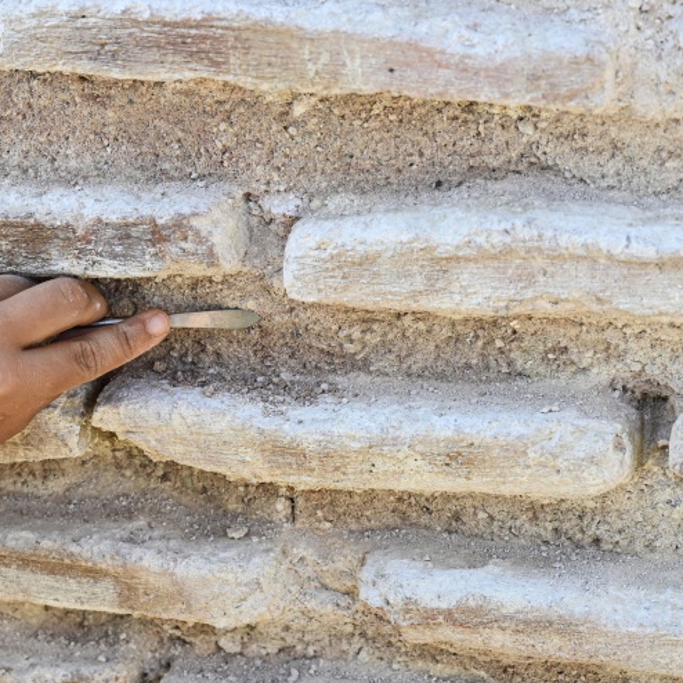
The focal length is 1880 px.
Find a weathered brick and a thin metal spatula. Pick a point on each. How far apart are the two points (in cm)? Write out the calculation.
Weathered brick: pixel (14, 548), depth ≈ 83.4 cm
Thin metal spatula: pixel (202, 320), depth ≈ 80.0 cm
Offset across the image ≈ 13.1 cm
Depth offset = 83.4 - 80.0 = 3.4 cm
Total distance = sqrt(offset across the image^2 + depth offset^2) = sqrt(13.1^2 + 3.4^2) = 13.5 cm
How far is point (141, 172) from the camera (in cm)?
79.9
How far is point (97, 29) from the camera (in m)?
0.759
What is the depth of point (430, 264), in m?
0.752
